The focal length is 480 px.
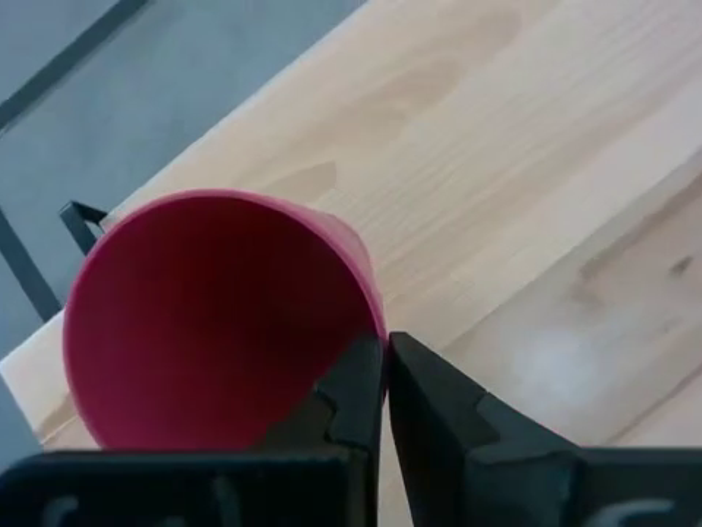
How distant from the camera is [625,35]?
0.28m

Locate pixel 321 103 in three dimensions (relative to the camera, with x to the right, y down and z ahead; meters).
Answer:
(-0.019, -0.101, 0.300)

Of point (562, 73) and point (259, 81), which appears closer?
point (562, 73)

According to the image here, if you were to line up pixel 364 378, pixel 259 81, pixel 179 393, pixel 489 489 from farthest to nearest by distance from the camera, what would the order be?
pixel 259 81 > pixel 179 393 > pixel 364 378 > pixel 489 489

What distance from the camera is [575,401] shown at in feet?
1.28

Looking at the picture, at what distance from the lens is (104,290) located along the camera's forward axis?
114 millimetres

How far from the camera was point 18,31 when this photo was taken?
4.958 ft

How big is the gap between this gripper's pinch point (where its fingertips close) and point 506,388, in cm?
32.6

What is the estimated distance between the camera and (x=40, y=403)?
1.491 ft

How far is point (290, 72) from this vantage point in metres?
0.31

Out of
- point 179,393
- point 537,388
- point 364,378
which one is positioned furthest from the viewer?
point 537,388

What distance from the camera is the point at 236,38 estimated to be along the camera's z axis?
1.38 meters

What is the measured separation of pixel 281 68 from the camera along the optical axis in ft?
4.40

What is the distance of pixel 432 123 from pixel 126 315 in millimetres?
219

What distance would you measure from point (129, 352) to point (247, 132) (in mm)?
210

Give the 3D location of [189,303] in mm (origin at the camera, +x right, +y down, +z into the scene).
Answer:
(-51, 13, 149)

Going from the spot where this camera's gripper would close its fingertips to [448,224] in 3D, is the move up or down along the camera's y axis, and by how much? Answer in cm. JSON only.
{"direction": "up", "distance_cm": 4.3}

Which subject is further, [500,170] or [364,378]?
[500,170]

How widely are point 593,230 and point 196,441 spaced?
0.23 m

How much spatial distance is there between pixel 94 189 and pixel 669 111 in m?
1.47

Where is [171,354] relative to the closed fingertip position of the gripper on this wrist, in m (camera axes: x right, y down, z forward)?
(-0.061, 0.007, 0.030)

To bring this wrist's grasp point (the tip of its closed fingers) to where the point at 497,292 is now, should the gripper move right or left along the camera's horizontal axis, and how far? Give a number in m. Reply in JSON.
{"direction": "right", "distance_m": 0.074}

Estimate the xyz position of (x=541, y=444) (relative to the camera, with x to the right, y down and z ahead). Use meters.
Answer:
(0.024, 0.022, 0.059)

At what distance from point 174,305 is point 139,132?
4.690 ft

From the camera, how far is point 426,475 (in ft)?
0.24

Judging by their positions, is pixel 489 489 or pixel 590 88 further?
pixel 590 88

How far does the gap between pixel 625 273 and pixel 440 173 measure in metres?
0.22
